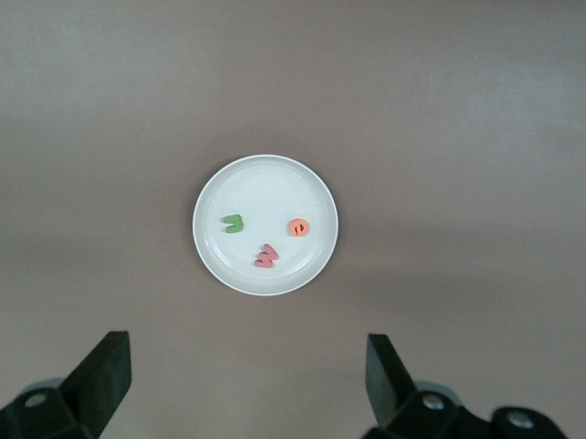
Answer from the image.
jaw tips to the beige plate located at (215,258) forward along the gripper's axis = 40.3 cm
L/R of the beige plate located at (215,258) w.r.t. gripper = Left
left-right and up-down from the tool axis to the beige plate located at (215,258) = 7.4 cm to the left, then 7.6 cm down
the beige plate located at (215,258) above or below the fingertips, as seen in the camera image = Above
